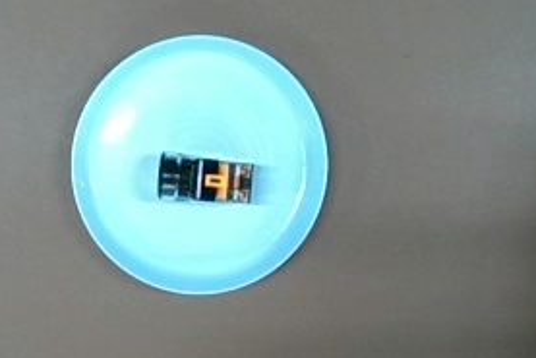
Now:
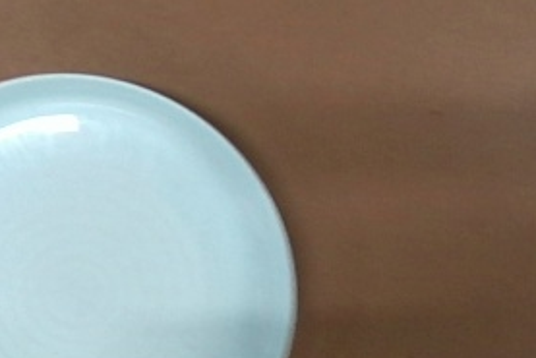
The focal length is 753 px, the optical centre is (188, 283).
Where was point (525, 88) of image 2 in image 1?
[458, 41]
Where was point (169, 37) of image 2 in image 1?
[254, 16]
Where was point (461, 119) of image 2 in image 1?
[422, 60]
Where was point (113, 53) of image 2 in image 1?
[222, 25]
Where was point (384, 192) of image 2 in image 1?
[379, 104]
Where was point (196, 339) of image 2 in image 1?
[270, 193]
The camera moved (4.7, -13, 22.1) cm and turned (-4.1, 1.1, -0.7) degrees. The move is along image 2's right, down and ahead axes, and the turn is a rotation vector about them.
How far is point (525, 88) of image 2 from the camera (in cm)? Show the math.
Same point in image 1: (458, 41)
Lens distortion: small
With the camera's turn undone = (458, 41) rotated by (4.1, -1.1, 0.7) degrees = (452, -15)
Shift in y = -15 − 88 = -103 px
Pixels from centre = -15 − 283 = -298 px
Depth = (focal length × move down − pixels from centre × move ahead) ÷ shift = (753 × (-13) − (-298) × 22.1) ÷ (-103) = (-9789 − (-6585.8)) ÷ (-103) = -3203.2 ÷ (-103) = 31.1 cm
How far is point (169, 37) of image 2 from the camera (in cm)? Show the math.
Same point in image 1: (254, 16)
Lens distortion: small
With the camera's turn undone = (254, 16) rotated by (4.1, -1.1, 0.7) degrees = (245, -45)
Shift in y = -45 − 37 = -82 px
Pixels from centre = -45 − 283 = -328 px
Depth = (focal length × move down − pixels from centre × move ahead) ÷ shift = (753 × (-13) − (-328) × 22.1) ÷ (-82) = (-9789 − (-7248.8)) ÷ (-82) = -2540.2 ÷ (-82) = 31.0 cm
